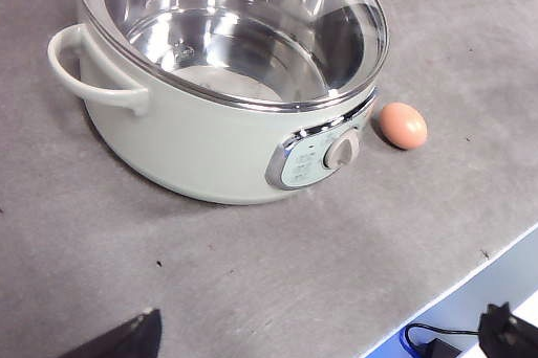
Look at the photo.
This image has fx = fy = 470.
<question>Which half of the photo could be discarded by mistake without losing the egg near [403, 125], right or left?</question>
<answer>left</answer>
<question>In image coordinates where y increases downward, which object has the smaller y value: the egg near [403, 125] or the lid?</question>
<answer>the lid</answer>
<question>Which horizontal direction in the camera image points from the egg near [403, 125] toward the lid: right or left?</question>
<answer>left</answer>
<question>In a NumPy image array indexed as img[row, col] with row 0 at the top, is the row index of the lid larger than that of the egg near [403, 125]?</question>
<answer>no</answer>
